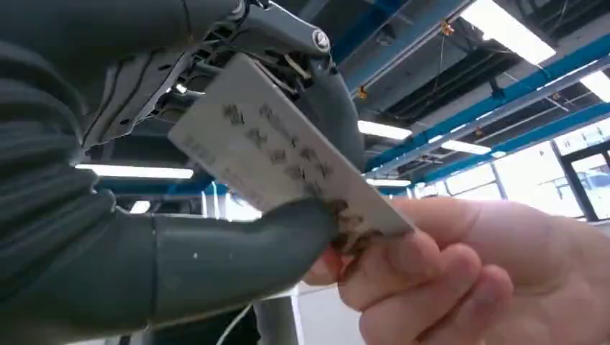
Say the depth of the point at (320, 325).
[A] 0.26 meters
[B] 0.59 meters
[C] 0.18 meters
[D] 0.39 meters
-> [D]
